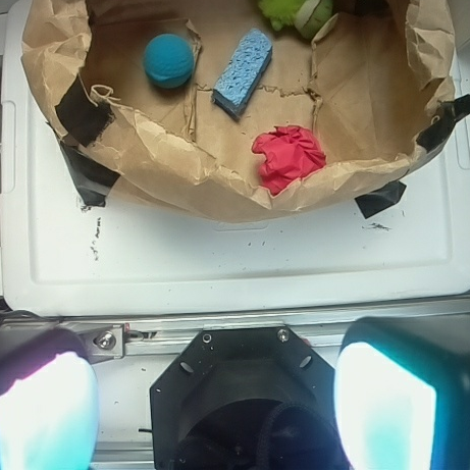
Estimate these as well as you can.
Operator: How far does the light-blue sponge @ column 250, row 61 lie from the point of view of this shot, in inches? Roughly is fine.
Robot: 11
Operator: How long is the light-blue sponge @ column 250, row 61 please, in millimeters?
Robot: 70
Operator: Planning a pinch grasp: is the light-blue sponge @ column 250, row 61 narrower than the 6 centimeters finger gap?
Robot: yes
